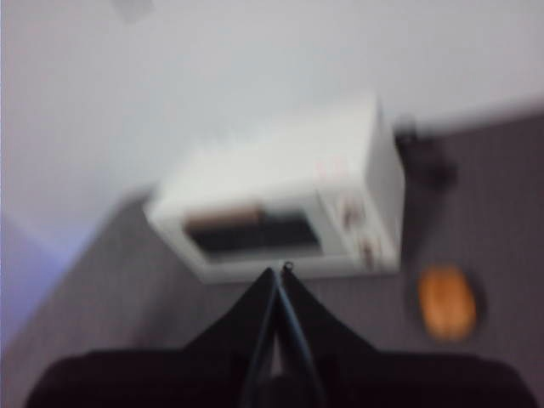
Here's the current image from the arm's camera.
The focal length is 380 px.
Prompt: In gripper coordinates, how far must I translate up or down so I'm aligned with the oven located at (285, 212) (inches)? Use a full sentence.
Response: The up/down offset of the oven located at (285, 212) from the tool axis, in the gripper frame, is 5 inches down.

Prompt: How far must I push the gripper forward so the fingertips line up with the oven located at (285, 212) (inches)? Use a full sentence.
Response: The gripper's remaining advance to be level with the oven located at (285, 212) is 15 inches.

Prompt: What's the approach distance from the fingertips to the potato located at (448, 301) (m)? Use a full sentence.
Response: The gripper's remaining advance to be level with the potato located at (448, 301) is 0.28 metres.

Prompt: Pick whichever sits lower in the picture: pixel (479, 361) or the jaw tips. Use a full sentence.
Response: In the picture, pixel (479, 361) appears lower than the jaw tips.

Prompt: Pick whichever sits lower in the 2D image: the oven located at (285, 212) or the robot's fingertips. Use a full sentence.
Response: The robot's fingertips are lower in the 2D image.

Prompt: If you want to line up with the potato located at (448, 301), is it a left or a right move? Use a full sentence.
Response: Relative to the gripper, the potato located at (448, 301) is on the right.

